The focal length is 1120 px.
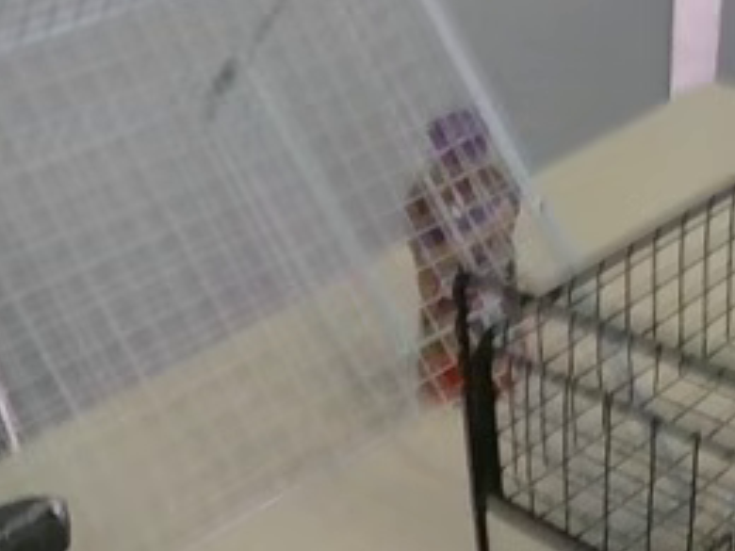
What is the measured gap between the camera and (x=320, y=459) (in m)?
0.56

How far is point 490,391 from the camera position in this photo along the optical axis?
299 millimetres

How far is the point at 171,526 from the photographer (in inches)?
20.80

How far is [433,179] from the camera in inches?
21.22

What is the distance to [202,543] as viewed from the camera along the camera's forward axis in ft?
1.69

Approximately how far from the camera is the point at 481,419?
0.30 metres

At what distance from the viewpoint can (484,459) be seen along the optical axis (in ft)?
1.00

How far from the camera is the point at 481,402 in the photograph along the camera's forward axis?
299 mm
